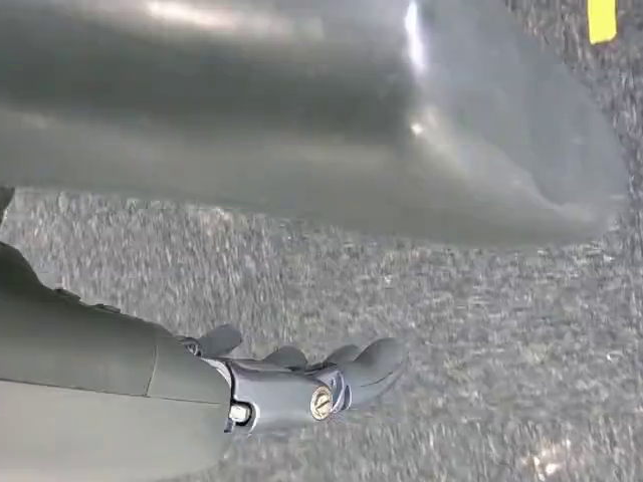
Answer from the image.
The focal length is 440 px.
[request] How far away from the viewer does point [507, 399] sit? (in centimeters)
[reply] 75.6 centimeters
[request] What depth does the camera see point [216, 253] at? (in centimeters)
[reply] 78.7 centimeters
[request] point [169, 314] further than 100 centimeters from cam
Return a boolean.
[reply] false
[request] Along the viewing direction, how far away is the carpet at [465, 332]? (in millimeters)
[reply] 749 millimeters
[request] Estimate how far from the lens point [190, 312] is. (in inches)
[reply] 31.8 inches
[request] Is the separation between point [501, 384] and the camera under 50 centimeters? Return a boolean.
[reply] false
